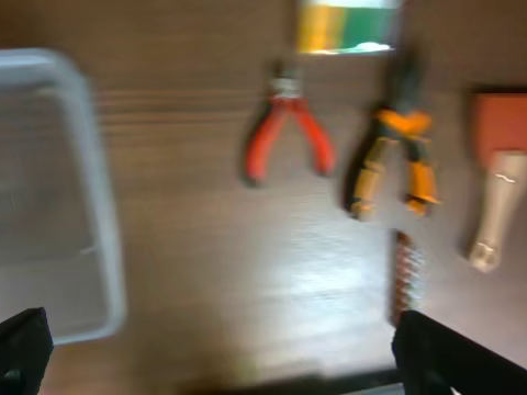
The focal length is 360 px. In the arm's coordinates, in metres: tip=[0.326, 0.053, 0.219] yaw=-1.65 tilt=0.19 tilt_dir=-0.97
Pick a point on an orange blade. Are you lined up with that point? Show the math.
Orange blade: pixel (522, 123)
Spot straight below the gripper: (180, 156)
Offset right in the picture ≈ 0.326 m
Offset up in the picture ≈ 0.028 m
Picture right, in the arm's axes = (cos(yaw), sin(yaw)) = (cos(-1.65), sin(-1.65)) = (-0.079, -0.997)
Picture up, in the arm's axes = (-sin(yaw), cos(yaw)) = (0.997, -0.079)
Move = offset right · picture right + offset up · picture up = 0.326 · (-0.079, -0.997) + 0.028 · (0.997, -0.079) = (0.002, -0.327) m
Target = tip + move = (0.326, 0.053) + (0.002, -0.327) = (0.328, -0.274) m
Length of the move = √(0.002² + (-0.327)²) = 0.327 m
Lined up (within 0.02 m)? 0.327 ≥ 0.02, so no
